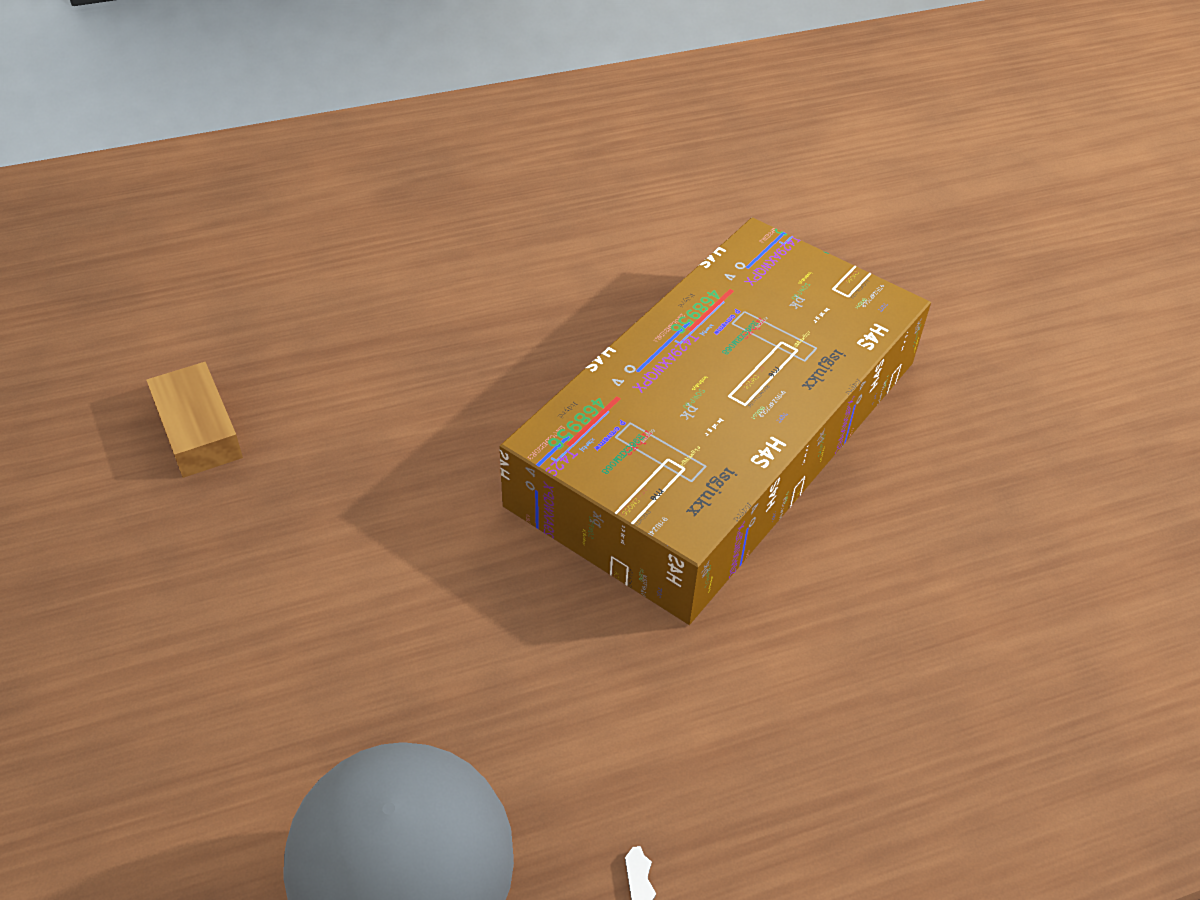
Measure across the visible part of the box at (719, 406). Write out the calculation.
Actual span: about 9.6 cm
Edges: (628, 329), (809, 483)
Apparent span = sqrt((809 - 628)^2 + (483 - 329)^2) = 238 px
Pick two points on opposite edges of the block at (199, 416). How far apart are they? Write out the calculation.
Actual span: about 2.4 cm
Edges: (165, 429), (224, 407)
Apparent span = sqrt((224 - 165)^2 + (429 - 407)^2) = 63 px
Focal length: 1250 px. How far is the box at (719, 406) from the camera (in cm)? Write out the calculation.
Distance = focal length * actual span / apparent span = 1250 * 9.6 / 238 = 50.4 cm
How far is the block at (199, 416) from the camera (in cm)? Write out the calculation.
Distance = focal length * actual span / apparent span = 1250 * 2.4 / 63 = 47.6 cm
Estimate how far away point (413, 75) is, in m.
2.193
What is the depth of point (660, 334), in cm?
51.0
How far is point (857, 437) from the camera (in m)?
0.527
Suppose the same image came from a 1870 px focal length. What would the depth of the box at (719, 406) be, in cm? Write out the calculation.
Distance = focal length * actual span / apparent span = 1870 * 9.6 / 238 = 75.4 cm
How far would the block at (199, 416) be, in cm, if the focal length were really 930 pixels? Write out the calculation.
Distance = focal length * actual span / apparent span = 930 * 2.4 / 63 = 35.4 cm
